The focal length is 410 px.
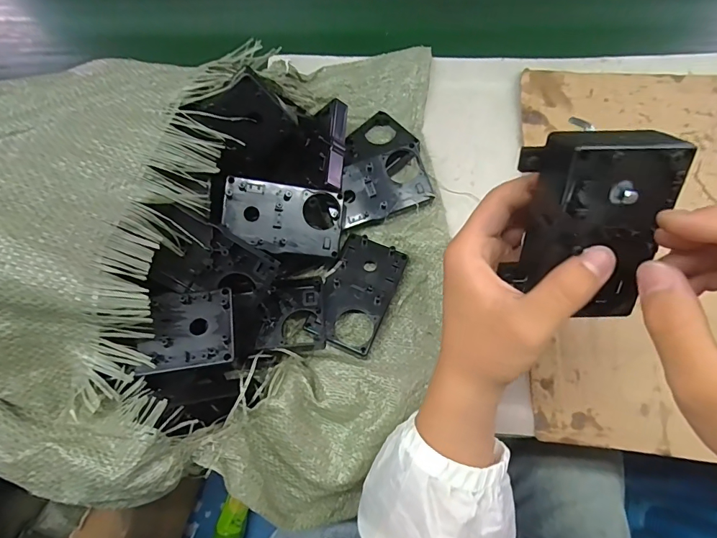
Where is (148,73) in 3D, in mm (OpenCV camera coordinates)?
(-194, -181, 383)

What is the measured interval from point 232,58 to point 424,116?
0.20 meters

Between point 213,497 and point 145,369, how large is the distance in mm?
867

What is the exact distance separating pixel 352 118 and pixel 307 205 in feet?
0.51

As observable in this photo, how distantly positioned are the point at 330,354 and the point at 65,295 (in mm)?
196

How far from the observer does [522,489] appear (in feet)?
1.54

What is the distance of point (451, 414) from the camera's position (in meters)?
0.27

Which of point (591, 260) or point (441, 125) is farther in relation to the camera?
point (441, 125)

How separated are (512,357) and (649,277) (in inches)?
3.03

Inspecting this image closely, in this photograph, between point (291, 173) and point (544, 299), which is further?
point (291, 173)

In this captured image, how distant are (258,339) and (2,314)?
0.529 ft

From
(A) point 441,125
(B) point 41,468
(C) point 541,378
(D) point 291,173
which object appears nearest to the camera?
(B) point 41,468

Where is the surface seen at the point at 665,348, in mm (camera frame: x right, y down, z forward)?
(139, 36, 188)

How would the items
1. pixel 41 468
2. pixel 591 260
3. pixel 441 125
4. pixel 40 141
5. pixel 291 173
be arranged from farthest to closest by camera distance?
pixel 441 125 → pixel 291 173 → pixel 40 141 → pixel 41 468 → pixel 591 260

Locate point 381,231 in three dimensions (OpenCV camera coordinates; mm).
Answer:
(22, -35, 395)

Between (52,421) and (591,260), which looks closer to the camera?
(591,260)

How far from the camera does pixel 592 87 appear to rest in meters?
0.45

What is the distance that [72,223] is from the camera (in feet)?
0.85

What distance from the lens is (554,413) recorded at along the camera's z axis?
325 millimetres

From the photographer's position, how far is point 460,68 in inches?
18.48

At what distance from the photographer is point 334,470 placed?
0.33m

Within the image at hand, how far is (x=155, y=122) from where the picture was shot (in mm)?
312

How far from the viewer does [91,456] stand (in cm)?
25.3
